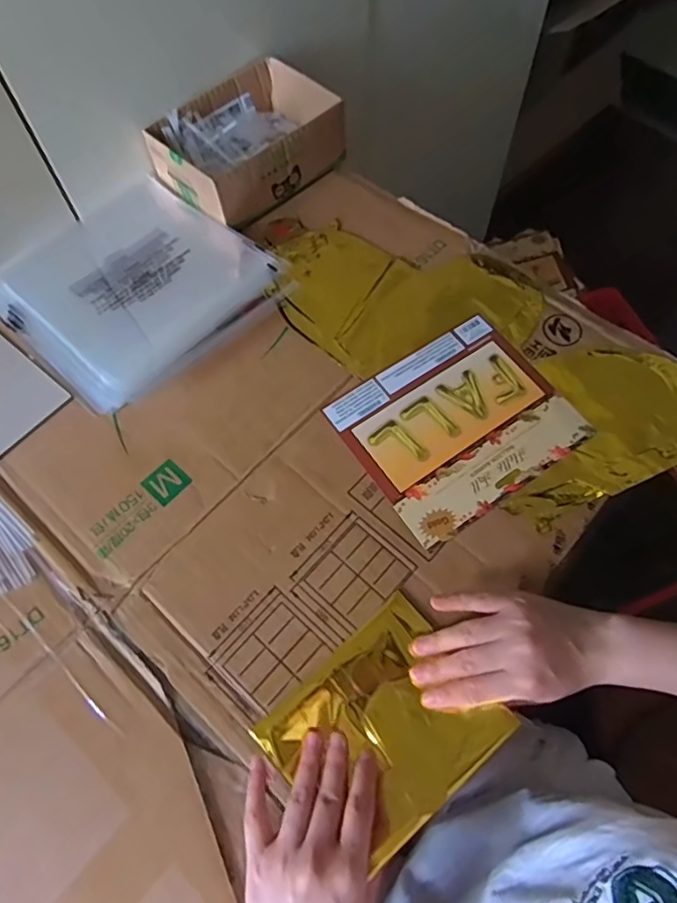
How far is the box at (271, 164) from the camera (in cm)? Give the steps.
Edges: (171, 191), (333, 93)
True span ≈ 21.1 cm
Span in the image = sqrt((333 - 171)^2 + (191 - 93)^2) = 189 px
Focal length ≈ 570 px
Depth = focal length * true span / span in the image = 570 * 21.1 / 189 = 63.6 cm
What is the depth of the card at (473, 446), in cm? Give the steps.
Edges: (374, 481), (532, 365)
True span ≈ 17.7 cm
Span in the image = sqrt((532 - 374)^2 + (481 - 365)^2) = 196 px
Depth = focal length * true span / span in the image = 570 * 17.7 / 196 = 51.5 cm
